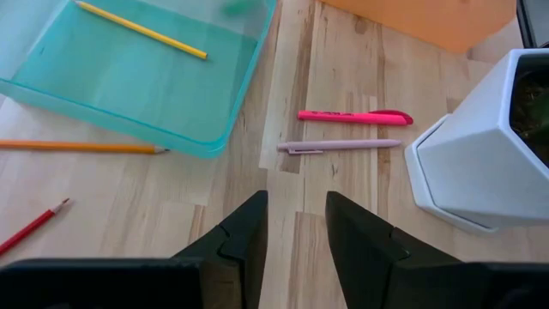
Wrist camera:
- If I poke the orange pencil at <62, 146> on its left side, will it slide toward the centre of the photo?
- yes
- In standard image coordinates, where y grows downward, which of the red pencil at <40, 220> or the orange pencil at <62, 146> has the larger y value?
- the red pencil
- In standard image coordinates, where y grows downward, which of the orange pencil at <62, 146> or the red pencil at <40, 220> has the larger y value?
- the red pencil
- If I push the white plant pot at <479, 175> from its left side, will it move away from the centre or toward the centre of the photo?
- away from the centre
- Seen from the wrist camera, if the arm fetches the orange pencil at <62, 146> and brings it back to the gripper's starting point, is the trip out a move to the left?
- yes
